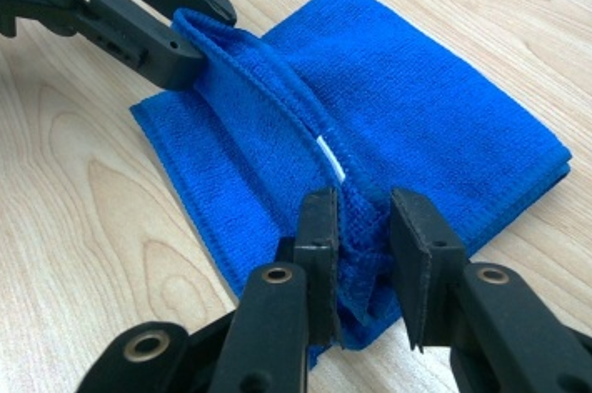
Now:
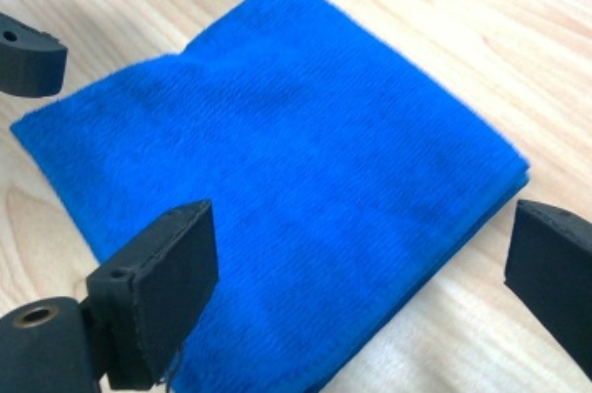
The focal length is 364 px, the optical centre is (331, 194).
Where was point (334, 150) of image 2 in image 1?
[386, 131]
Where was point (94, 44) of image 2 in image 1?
hidden
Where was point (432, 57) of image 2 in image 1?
[477, 57]
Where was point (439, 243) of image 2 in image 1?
[484, 217]
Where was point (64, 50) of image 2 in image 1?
moved
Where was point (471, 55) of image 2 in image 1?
[514, 57]
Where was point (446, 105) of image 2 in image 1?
[492, 95]
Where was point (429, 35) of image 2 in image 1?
[474, 38]
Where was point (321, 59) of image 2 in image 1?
[375, 50]
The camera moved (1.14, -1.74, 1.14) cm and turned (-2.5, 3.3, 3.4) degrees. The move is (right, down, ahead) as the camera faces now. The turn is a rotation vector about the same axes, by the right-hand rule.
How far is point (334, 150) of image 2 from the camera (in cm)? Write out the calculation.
Same point in image 1: (386, 131)
Lens distortion: small
With the camera's turn undone = (386, 131) rotated by (2.5, -3.3, -3.4) degrees = (361, 112)
Disparity in y = 112 - 150 = -38 px
Pixels from centre = 112 - 194 = -82 px
Depth = (focal length * move down - pixels from centre * move ahead) / disparity = (364 * (-1.74) - (-82) * 1.14) / (-38) = (-633.36 - (-93.48)) / (-38) = -539.88 / (-38) = 14.2 cm
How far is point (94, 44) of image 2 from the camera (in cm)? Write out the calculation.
Same point in image 1: hidden, so can't triangulate
Depth: about 19.8 cm
